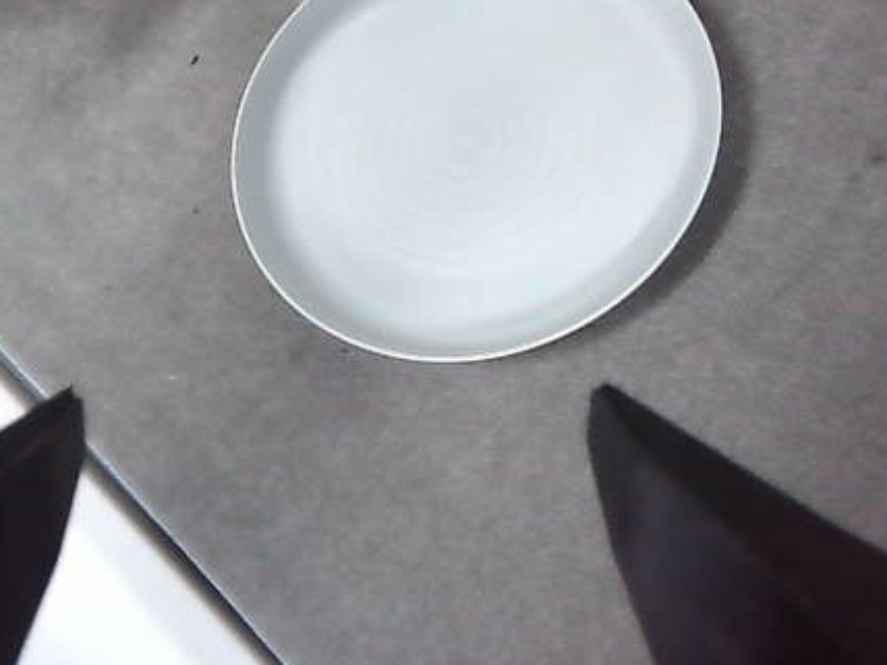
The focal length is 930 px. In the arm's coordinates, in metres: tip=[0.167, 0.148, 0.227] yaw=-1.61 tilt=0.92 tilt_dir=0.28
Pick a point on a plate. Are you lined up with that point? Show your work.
Plate: pixel (475, 135)
Where the gripper would land if lowered vertically: (584, 581)
Error right in the picture ~ -0.021 m
Error up in the picture ~ 0.159 m
Picture right, in the arm's axes = (cos(yaw), sin(yaw)) = (cos(-1.61), sin(-1.61)) = (-0.039, -0.999)
Picture up, in the arm's axes = (-sin(yaw), cos(yaw)) = (0.999, -0.039)
Move = error right * picture right + error up * picture up = -0.021 * (-0.039, -0.999) + 0.159 * (0.999, -0.039) = (0.160, 0.015) m
Target = tip + move = (0.167, 0.148) + (0.160, 0.015) = (0.327, 0.163) m
Length of the move = sqrt(0.160**2 + 0.015**2) = 0.161 m
Lined up (within 0.02 m)? 0.161 >= 0.02, so no
